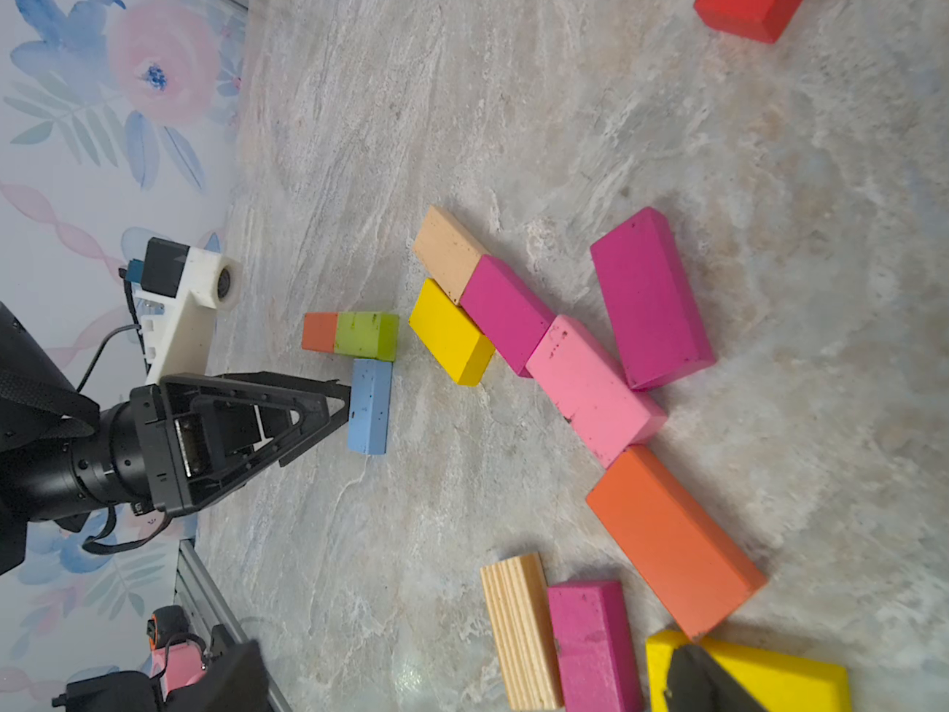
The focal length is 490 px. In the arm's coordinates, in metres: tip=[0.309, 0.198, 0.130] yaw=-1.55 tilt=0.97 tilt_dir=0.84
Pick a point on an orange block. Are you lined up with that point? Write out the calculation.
Orange block: pixel (687, 558)
Going straight down, the gripper lands at: (702, 585)
Offset right in the image ≈ -0.005 m
Offset up in the image ≈ 0.007 m
Image right, in the arm's axes = (cos(yaw), sin(yaw)) = (cos(-1.55), sin(-1.55)) = (0.021, -1.000)
Image up, in the arm's axes = (-sin(yaw), cos(yaw)) = (1.000, 0.021)
Move = offset right · image right + offset up · image up = -0.005 · (0.021, -1.000) + 0.007 · (1.000, 0.021) = (0.007, 0.005) m
Target = tip + move = (0.309, 0.198) + (0.007, 0.005) = (0.316, 0.203) m
Length of the move = √(0.007² + 0.005²) = 0.009 m
Lined up (within 0.02 m)? 0.009 < 0.02, so yes
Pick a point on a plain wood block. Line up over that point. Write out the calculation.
Plain wood block: pixel (517, 591)
Going straight down, the gripper lands at: (702, 585)
Offset right in the image ≈ -0.086 m
Offset up in the image ≈ -0.017 m
Image right, in the arm's axes = (cos(yaw), sin(yaw)) = (cos(-1.55), sin(-1.55)) = (0.021, -1.000)
Image up, in the arm's axes = (-sin(yaw), cos(yaw)) = (1.000, 0.021)
Move = offset right · image right + offset up · image up = -0.086 · (0.021, -1.000) + (-0.017) · (1.000, 0.021) = (-0.019, 0.086) m
Target = tip + move = (0.309, 0.198) + (-0.019, 0.086) = (0.290, 0.284) m
Length of the move = √((-0.019)² + 0.086²) = 0.088 m
Lined up already (within 0.02 m)? 0.088 ≥ 0.02, so no
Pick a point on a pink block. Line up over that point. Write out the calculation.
Pink block: pixel (662, 342)
Going straight down, the gripper lands at: (702, 585)
Offset right in the image ≈ -0.009 m
Offset up in the image ≈ 0.079 m
Image right, in the arm's axes = (cos(yaw), sin(yaw)) = (cos(-1.55), sin(-1.55)) = (0.021, -1.000)
Image up, in the arm's axes = (-sin(yaw), cos(yaw)) = (1.000, 0.021)
Move = offset right · image right + offset up · image up = -0.009 · (0.021, -1.000) + 0.079 · (1.000, 0.021) = (0.079, 0.011) m
Target = tip + move = (0.309, 0.198) + (0.079, 0.011) = (0.388, 0.209) m
Length of the move = √(0.079² + 0.011²) = 0.080 m
Lined up already (within 0.02 m)? 0.080 ≥ 0.02, so no
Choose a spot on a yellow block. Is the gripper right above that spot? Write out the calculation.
Yellow block: pixel (439, 321)
Going straight down, the gripper lands at: (702, 585)
Offset right in the image ≈ -0.142 m
Offset up in the image ≈ 0.113 m
Image right, in the arm's axes = (cos(yaw), sin(yaw)) = (cos(-1.55), sin(-1.55)) = (0.021, -1.000)
Image up, in the arm's axes = (-sin(yaw), cos(yaw)) = (1.000, 0.021)
Move = offset right · image right + offset up · image up = -0.142 · (0.021, -1.000) + 0.113 · (1.000, 0.021) = (0.110, 0.144) m
Target = tip + move = (0.309, 0.198) + (0.110, 0.144) = (0.419, 0.342) m
Length of the move = √(0.110² + 0.144²) = 0.181 m
Lined up (within 0.02 m)? 0.181 ≥ 0.02, so no
